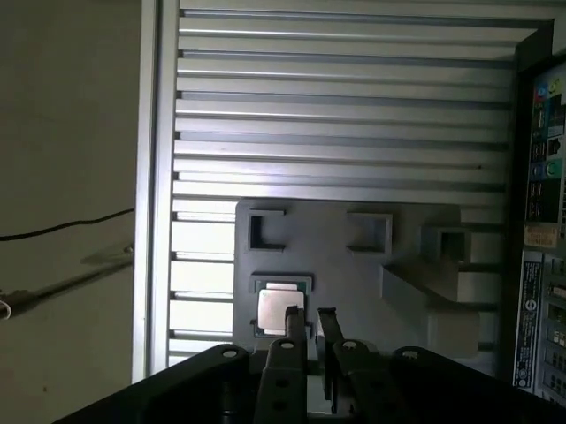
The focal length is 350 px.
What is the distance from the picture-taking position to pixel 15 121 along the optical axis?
1.173 metres

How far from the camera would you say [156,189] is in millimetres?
349

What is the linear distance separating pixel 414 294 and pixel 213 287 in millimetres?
192

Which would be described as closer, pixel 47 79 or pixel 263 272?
pixel 263 272

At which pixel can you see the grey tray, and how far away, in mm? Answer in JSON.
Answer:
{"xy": [355, 274], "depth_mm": 338}

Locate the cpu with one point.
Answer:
[280,307]

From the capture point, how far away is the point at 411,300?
9.70 inches

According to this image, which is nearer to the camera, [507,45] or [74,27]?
[507,45]

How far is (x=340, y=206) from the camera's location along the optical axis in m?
0.337

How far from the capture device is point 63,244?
118.3 centimetres

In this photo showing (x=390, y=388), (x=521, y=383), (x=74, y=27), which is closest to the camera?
(x=390, y=388)

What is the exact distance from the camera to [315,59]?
33.8 centimetres

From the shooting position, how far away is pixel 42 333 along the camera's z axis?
1.200 m

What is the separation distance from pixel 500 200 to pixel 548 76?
0.114m

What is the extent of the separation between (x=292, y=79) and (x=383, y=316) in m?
0.248

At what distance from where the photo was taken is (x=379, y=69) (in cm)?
33.7

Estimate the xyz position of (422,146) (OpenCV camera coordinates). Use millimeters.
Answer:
(135, -68, 339)

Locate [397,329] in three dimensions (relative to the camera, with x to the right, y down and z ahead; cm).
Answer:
(11.1, 11.0, 33.9)

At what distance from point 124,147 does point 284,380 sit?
1.239m
